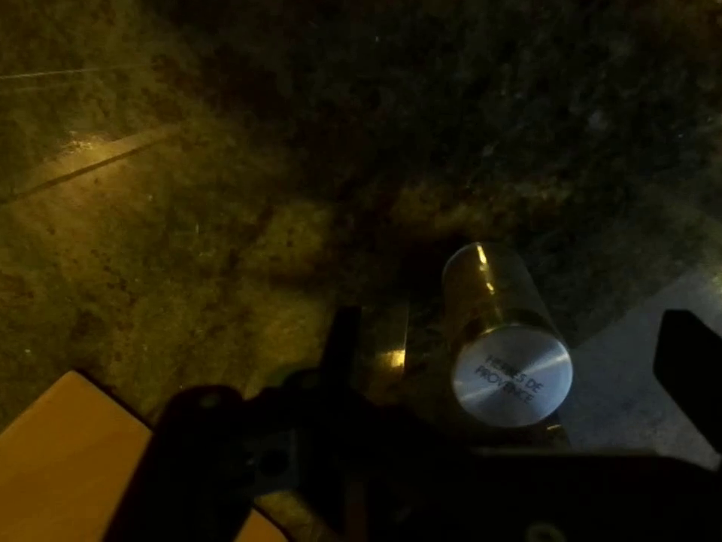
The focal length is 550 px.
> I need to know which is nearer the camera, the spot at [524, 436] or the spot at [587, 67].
The spot at [587, 67] is nearer.
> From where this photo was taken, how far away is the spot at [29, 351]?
Somewhere near 32.3cm.
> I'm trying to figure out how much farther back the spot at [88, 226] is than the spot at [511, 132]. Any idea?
Estimated 3.9cm.
